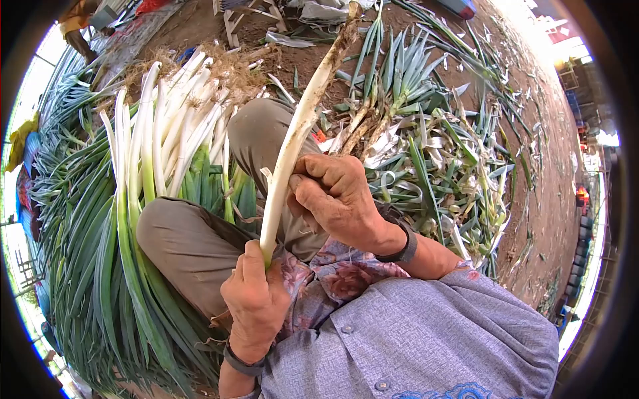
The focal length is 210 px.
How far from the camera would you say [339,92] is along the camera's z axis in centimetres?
70.0

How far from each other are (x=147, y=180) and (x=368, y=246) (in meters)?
0.443

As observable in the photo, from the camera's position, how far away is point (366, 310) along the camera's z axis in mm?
208

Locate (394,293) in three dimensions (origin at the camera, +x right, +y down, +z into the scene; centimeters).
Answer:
(10.2, 11.6, 22.4)

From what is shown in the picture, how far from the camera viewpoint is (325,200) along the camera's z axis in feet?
0.560

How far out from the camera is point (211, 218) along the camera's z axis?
38.8 centimetres

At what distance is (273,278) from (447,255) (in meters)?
0.246

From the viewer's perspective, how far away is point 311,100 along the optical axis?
163mm

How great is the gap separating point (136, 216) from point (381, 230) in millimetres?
425

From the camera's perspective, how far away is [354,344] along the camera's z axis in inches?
6.80

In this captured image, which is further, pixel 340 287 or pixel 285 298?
pixel 340 287

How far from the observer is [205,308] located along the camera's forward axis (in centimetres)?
29.2

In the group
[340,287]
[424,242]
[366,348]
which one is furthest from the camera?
[340,287]

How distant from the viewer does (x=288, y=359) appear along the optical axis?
194 millimetres

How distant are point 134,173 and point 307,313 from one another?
0.411 metres

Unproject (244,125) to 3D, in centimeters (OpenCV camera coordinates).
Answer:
(-9.4, -10.4, 25.9)

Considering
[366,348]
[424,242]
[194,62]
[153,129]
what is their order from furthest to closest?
[194,62] → [153,129] → [424,242] → [366,348]

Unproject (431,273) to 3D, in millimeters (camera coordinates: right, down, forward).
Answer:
(169, 102, 242)

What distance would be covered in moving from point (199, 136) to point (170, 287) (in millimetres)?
358

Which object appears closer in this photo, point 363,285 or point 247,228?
point 363,285

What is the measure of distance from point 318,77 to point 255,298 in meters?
0.212

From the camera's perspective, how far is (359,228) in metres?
0.175
